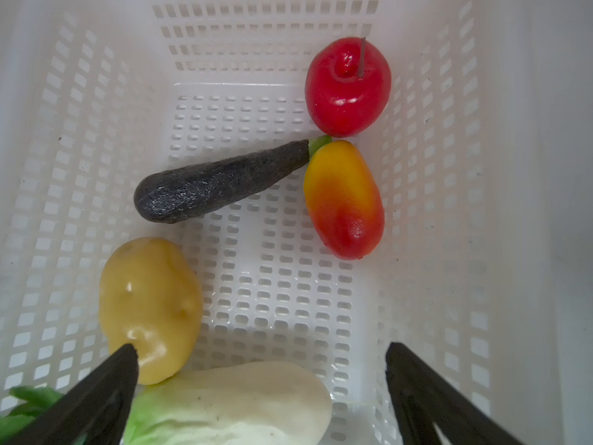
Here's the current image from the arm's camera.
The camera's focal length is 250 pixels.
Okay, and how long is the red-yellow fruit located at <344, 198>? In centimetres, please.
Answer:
9.1 centimetres
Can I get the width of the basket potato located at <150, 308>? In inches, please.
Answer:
2.6 inches
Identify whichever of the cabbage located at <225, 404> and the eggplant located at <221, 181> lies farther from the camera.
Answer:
the eggplant
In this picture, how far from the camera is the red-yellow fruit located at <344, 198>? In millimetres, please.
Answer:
164 millimetres
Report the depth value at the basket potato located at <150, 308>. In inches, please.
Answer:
6.2 inches
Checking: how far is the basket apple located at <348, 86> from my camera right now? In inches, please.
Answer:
6.6 inches
